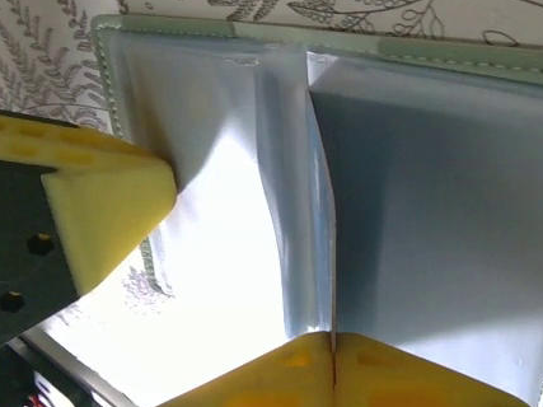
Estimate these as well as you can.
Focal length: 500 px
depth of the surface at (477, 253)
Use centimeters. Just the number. 10.4
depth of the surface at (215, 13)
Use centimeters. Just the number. 13.0
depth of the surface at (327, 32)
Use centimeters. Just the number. 10.9
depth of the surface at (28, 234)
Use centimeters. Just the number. 12.9
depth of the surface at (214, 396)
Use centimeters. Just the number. 7.2
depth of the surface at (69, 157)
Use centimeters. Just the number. 14.3
